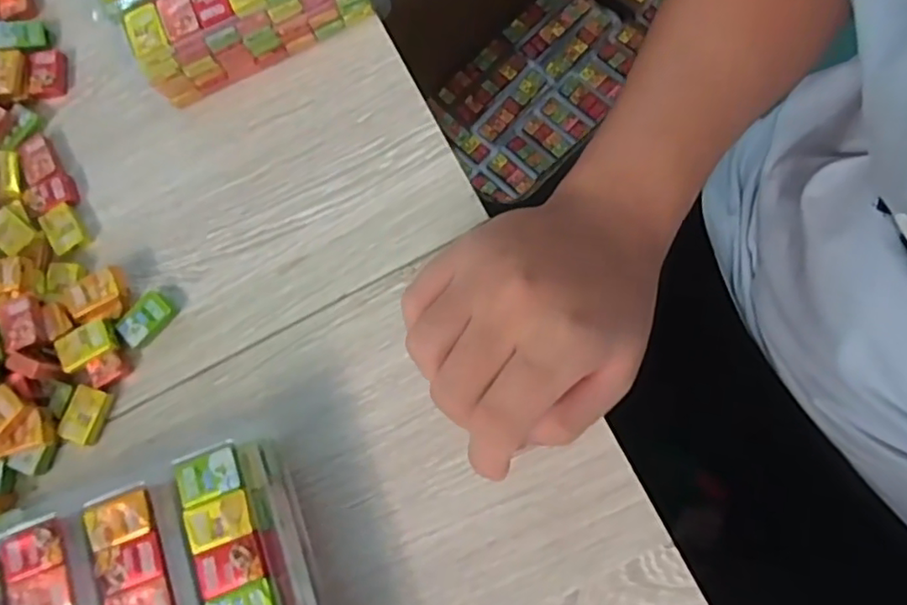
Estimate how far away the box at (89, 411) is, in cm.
30.0
